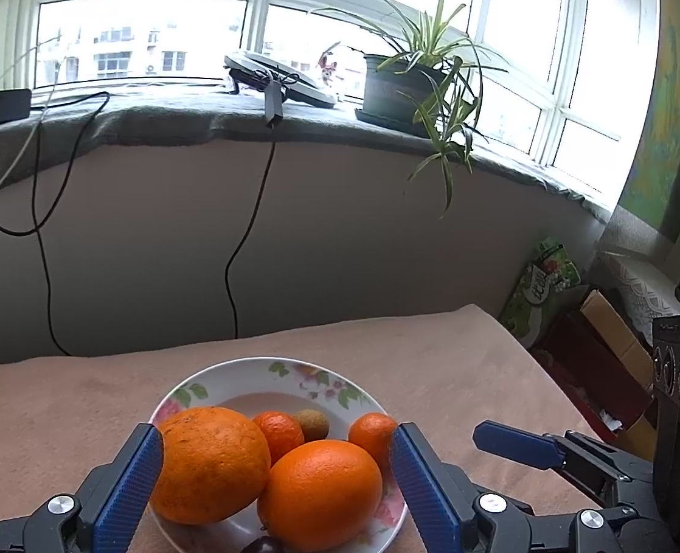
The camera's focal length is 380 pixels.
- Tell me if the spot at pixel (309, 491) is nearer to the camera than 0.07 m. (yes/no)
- No
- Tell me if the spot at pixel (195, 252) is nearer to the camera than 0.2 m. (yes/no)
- No
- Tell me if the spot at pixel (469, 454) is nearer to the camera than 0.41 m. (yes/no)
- Yes
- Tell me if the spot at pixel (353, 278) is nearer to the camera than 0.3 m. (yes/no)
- No
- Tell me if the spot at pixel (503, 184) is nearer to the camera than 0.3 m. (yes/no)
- No
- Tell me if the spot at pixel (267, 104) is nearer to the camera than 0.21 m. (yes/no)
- No
